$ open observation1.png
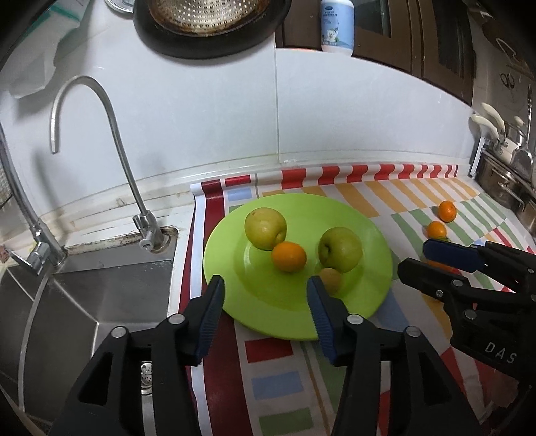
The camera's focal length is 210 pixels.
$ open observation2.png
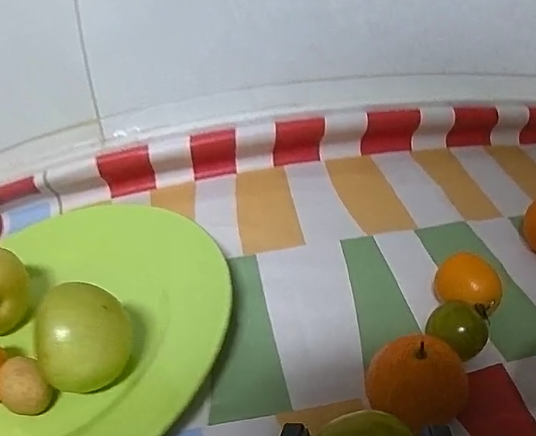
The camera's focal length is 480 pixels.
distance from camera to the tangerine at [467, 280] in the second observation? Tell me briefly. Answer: It's 21.1 centimetres away.
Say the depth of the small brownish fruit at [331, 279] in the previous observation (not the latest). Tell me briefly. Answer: 18.2 centimetres.
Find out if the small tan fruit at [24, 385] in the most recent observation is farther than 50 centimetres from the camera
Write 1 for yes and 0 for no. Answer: 0
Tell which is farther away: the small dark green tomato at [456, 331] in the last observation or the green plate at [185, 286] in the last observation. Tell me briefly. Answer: My answer is the green plate.
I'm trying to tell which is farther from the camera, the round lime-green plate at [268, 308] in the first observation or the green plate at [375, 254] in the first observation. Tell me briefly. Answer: Probably the green plate.
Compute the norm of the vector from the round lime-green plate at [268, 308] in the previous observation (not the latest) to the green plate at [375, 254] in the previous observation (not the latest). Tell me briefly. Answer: Around 14.0 centimetres, point to point.
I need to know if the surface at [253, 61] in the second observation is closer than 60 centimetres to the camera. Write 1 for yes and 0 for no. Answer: 1
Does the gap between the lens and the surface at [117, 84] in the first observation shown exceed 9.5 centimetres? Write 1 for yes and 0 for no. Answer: 1
